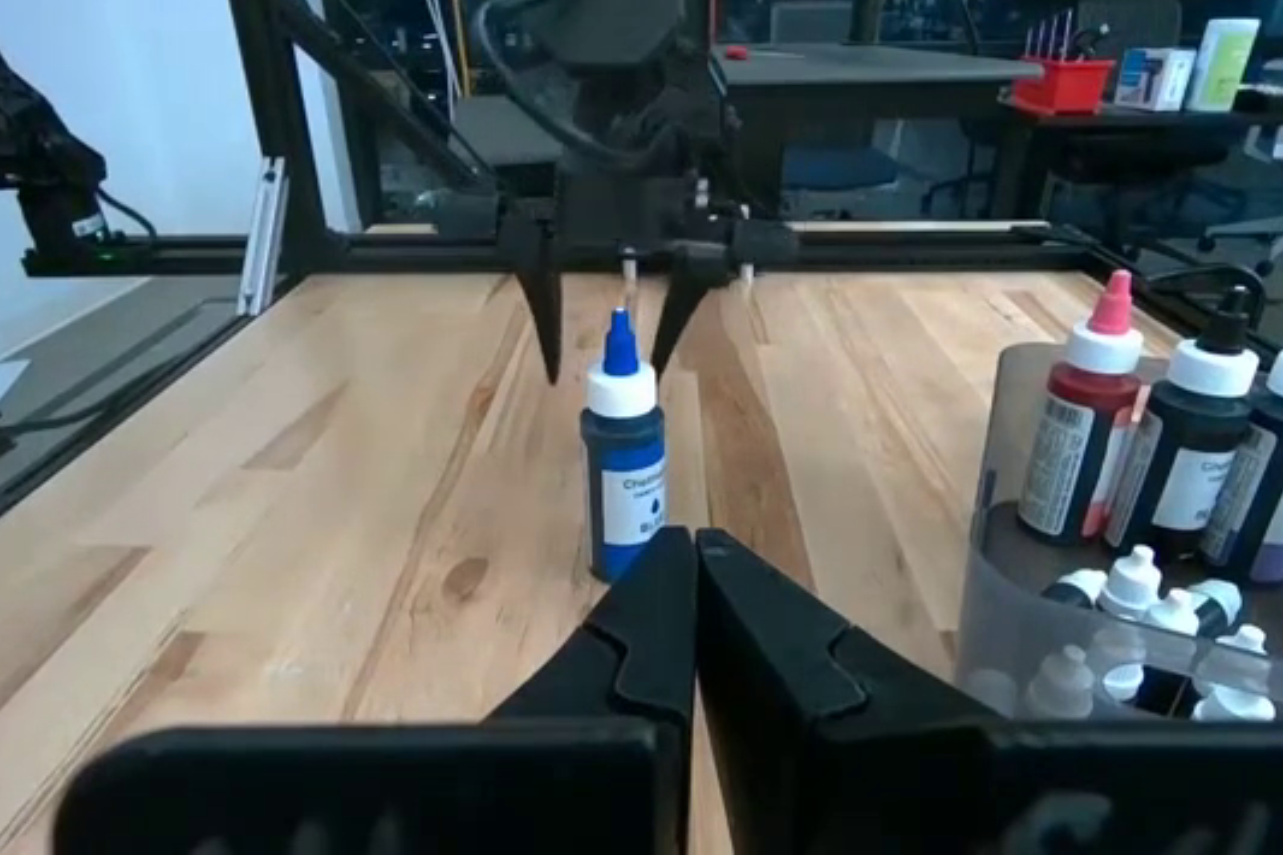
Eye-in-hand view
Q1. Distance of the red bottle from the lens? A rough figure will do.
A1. About 32 cm.

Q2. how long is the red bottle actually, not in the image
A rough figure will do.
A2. About 12 cm.

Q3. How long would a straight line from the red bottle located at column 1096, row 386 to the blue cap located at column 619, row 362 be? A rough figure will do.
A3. About 20 cm.

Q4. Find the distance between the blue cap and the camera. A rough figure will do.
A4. About 30 cm.

